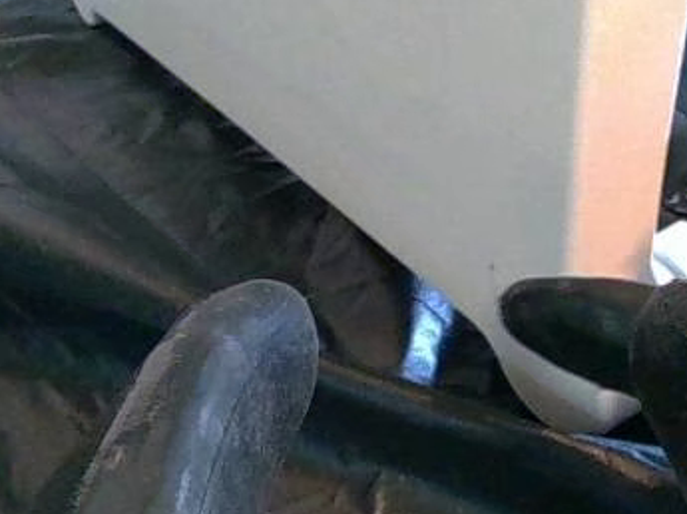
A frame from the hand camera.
Prompt: I'd like the distance from the camera to the surface at column 204, row 439.
Options: 6.9 cm | 4.7 cm | 3.2 cm | 10.3 cm
Response: 6.9 cm

Prompt: I'd like the distance from the camera to the surface at column 257, row 168.
Options: 43.2 cm | 88.1 cm
Response: 43.2 cm

Prompt: I'd like the distance from the camera to the surface at column 311, row 148.
Options: 116.8 cm | 37.9 cm | 205.2 cm | 66.5 cm
Response: 37.9 cm

Prompt: I'd like the distance from the camera to the surface at column 287, row 194.
Options: 28.5 cm | 41.0 cm
Response: 41.0 cm

Prompt: I'd like the distance from the camera to the surface at column 646, row 194.
Options: 23.4 cm | 36.8 cm
Response: 23.4 cm

Prompt: I'd like the distance from the camera to the surface at column 682, row 461.
Options: 70.3 cm | 8.9 cm | 35.3 cm | 17.7 cm
Response: 8.9 cm

